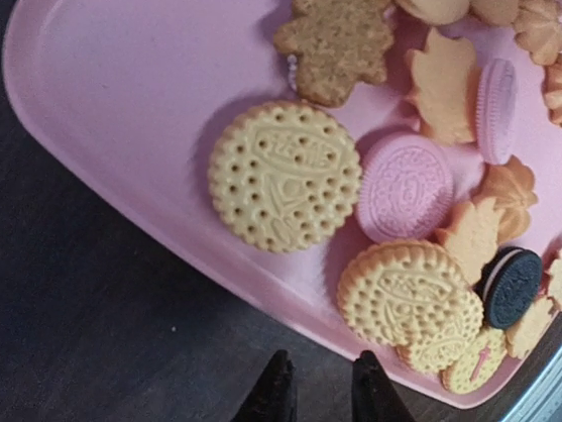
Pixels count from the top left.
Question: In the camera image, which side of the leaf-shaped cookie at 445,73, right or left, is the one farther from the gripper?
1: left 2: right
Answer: 2

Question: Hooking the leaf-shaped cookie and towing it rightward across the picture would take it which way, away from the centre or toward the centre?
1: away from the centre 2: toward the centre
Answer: 1

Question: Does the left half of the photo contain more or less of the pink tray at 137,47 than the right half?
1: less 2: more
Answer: 2

